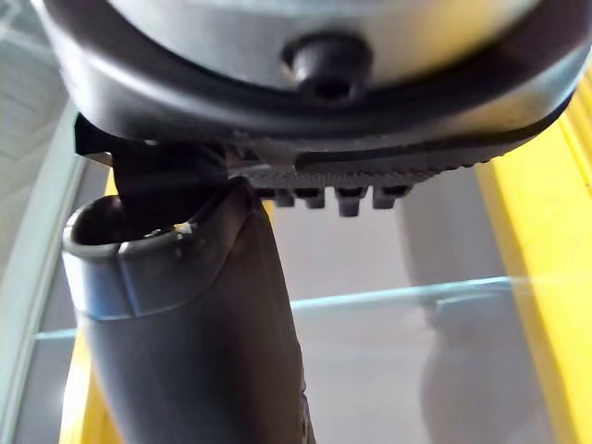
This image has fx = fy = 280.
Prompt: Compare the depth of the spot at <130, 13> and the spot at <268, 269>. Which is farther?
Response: The spot at <268, 269>

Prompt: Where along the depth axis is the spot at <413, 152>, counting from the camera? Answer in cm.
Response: Roughly 6.4 centimeters

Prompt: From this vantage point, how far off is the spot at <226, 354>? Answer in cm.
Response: Roughly 6.2 centimeters

